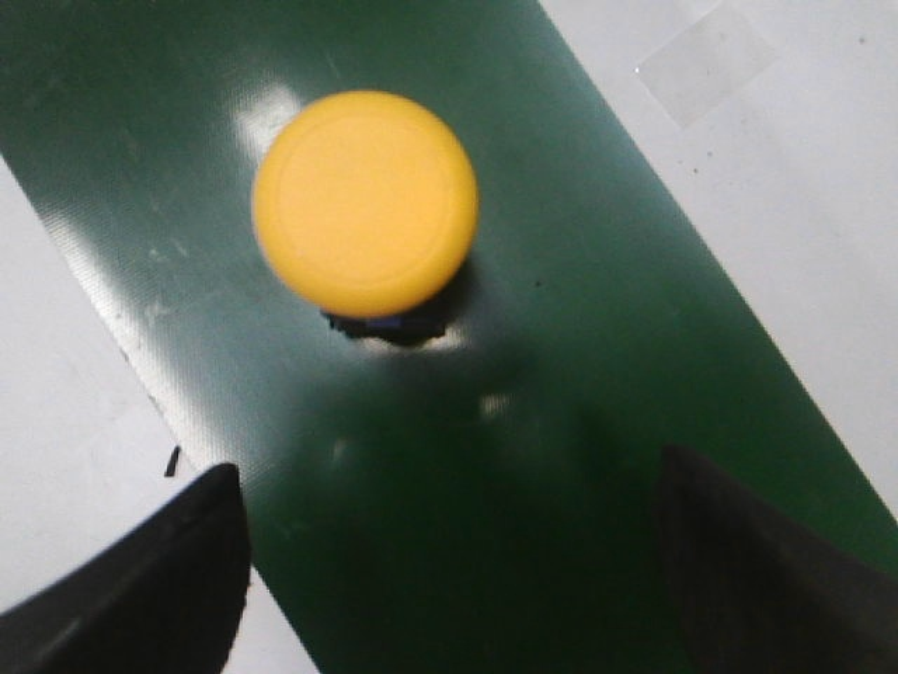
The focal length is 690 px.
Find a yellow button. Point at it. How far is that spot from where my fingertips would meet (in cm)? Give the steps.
Where the fingertips would meet: at (462, 510), depth ~ 11.7 cm
Yellow button: at (366, 190), depth ~ 10.8 cm
Forward = object depth - fingertip depth = 10.8 - 11.7 = -0.9 cm
Right of the fingertips ~ -1.5 cm
Down from the fingertips ~ -5.2 cm
Straight-line distance = sqrt(forward**2 + right**2 + down**2) = sqrt((-0.9)**2 + (-1.5)**2 + (-5.2)**2) = 5.5 cm
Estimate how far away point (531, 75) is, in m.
0.188
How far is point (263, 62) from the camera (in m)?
0.186
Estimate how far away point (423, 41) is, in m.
0.188
